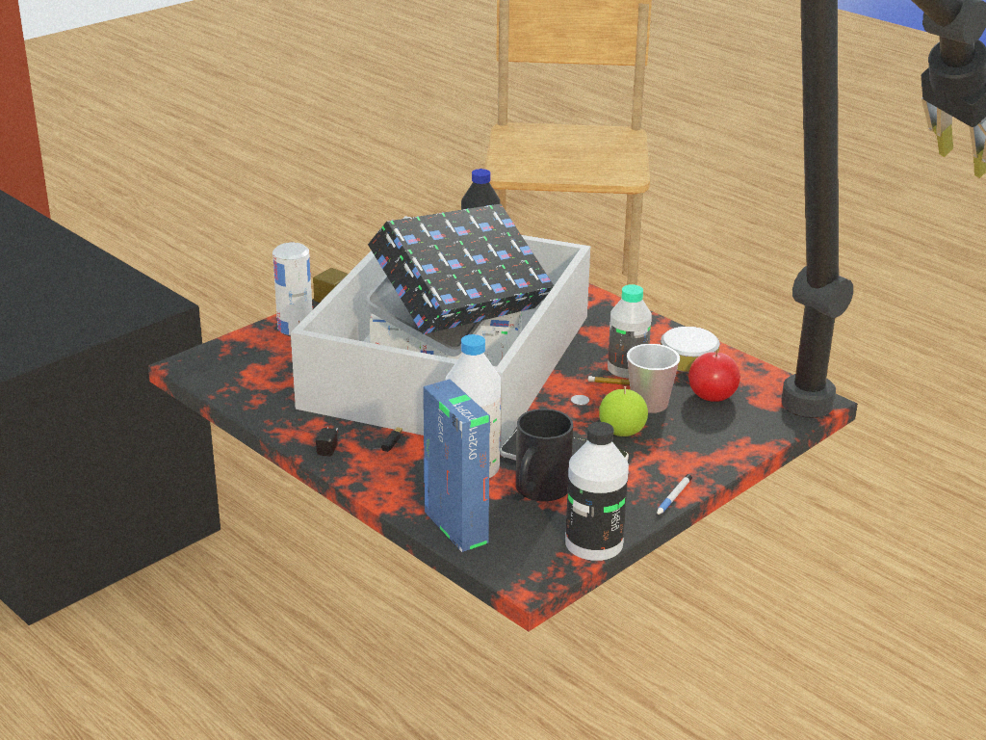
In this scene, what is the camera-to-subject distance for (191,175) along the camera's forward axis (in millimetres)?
5091

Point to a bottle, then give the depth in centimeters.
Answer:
[628, 329], 210.9 centimeters

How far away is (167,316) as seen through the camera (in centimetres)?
302.7

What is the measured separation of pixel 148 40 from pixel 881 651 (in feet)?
14.545

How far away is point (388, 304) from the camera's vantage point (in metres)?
2.119

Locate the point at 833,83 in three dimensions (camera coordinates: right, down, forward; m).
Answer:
(0.406, -0.342, 1.791)

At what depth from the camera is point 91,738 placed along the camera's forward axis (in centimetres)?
279.8

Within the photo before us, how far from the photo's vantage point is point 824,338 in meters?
2.013

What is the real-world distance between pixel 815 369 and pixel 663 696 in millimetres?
1090

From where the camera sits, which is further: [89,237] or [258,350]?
[89,237]

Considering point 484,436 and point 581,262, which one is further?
point 581,262

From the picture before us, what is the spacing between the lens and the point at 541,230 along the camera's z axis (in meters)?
4.747

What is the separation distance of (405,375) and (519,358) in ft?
0.497

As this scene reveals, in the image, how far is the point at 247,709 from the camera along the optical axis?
287.0 centimetres

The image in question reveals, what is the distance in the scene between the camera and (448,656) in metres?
3.007

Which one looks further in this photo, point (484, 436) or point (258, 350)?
point (258, 350)

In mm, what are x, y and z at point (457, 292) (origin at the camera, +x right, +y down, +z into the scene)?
(-48, -105, 2028)

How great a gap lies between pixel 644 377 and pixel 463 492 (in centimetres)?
39.5
